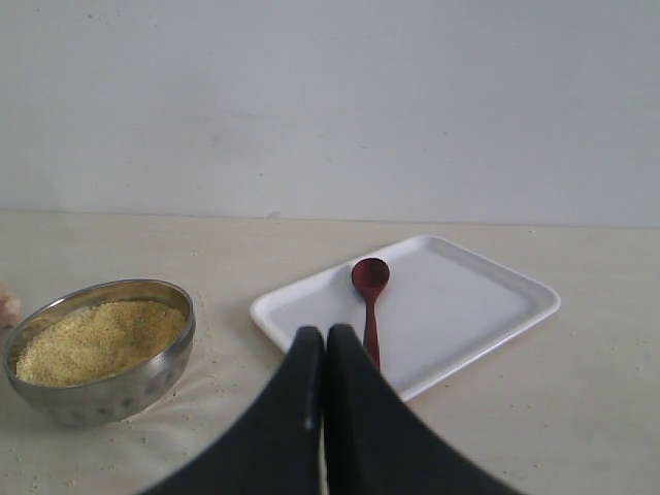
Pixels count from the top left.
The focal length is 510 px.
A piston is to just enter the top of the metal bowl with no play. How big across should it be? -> 13.3 centimetres
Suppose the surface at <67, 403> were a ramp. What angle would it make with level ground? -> 77°
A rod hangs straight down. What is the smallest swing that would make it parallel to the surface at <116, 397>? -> 15°
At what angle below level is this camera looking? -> 28°
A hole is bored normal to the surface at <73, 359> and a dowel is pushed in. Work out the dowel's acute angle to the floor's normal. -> 14°
